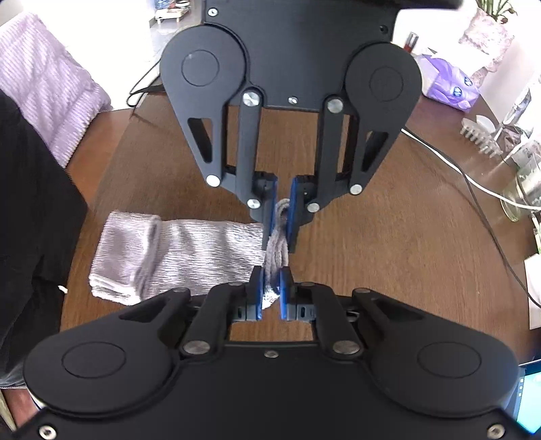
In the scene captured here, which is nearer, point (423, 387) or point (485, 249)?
point (423, 387)

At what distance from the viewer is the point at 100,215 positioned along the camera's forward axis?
0.713 feet

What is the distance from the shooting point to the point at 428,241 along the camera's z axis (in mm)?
236

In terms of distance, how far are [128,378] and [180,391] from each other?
0.039 feet

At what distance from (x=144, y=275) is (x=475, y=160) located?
0.499 m

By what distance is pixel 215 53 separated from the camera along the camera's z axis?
0.086 m

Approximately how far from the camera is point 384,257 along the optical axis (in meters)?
0.223

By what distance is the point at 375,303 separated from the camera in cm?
8.0

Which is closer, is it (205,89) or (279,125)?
(205,89)

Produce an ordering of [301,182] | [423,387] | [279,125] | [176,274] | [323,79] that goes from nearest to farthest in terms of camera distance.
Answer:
[423,387] → [323,79] → [301,182] → [176,274] → [279,125]

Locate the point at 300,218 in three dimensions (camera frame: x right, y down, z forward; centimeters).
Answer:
(1.7, 0.1, 14.5)

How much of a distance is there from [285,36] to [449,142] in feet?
1.258

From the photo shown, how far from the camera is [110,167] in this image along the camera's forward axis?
245 millimetres

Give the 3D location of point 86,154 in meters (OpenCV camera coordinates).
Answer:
(-0.594, -0.203, 0.643)

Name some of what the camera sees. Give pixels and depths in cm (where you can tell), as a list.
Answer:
- glass jar [523, 189]
- towel [189, 254]: 20.6 cm
- lilac blanket [44, 84]
- purple tissue pack [449, 88]: 33.3 cm

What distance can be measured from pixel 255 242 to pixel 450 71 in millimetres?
466

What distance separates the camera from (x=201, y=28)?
0.079m

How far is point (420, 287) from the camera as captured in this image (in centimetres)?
21.0
